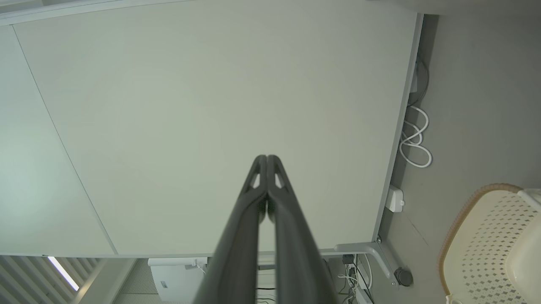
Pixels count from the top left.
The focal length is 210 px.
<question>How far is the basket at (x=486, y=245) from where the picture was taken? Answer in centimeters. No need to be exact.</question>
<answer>39 centimeters</answer>
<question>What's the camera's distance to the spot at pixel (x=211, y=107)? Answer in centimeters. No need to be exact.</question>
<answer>65 centimeters</answer>
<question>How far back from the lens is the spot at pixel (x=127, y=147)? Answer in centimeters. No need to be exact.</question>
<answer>70 centimeters</answer>
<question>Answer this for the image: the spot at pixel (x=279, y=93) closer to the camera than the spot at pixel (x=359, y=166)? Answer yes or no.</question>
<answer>Yes</answer>
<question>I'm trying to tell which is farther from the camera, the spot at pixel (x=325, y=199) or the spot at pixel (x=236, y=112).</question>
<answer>The spot at pixel (x=325, y=199)</answer>
